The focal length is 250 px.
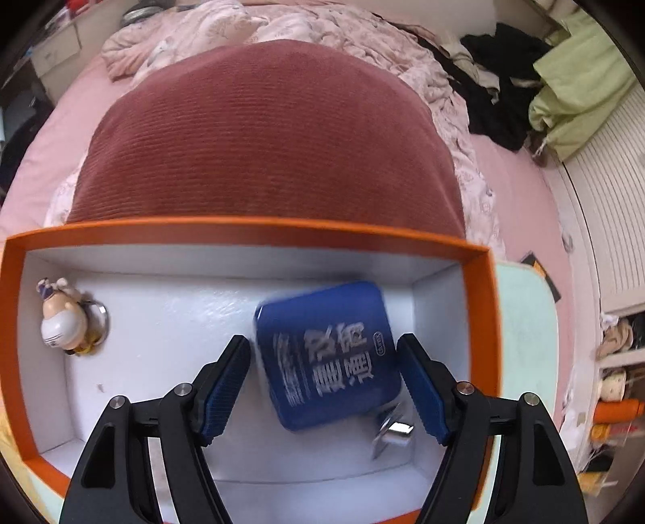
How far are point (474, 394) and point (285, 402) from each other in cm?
7.4

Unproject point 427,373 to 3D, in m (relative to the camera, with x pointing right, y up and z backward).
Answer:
(0.036, -0.035, -0.077)

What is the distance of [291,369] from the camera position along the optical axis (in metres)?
0.10

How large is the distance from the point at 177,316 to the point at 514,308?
24.7cm

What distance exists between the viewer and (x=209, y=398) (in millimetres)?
67

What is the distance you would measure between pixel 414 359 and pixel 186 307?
0.12 meters

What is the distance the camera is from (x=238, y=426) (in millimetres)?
110

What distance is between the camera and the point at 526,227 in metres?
0.46

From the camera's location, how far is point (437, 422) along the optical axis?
61 millimetres

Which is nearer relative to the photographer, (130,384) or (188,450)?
(188,450)

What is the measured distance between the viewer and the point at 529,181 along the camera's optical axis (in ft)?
1.75

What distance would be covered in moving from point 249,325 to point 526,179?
2.731 feet

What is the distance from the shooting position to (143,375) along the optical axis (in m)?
0.11

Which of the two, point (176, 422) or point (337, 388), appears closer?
point (176, 422)

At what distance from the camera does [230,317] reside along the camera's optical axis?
0.408ft

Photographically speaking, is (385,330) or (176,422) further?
(385,330)

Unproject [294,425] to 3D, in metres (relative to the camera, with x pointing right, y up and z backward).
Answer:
(-0.013, -0.066, -0.094)

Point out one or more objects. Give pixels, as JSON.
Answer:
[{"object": "orange box", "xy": [258, 230]}]
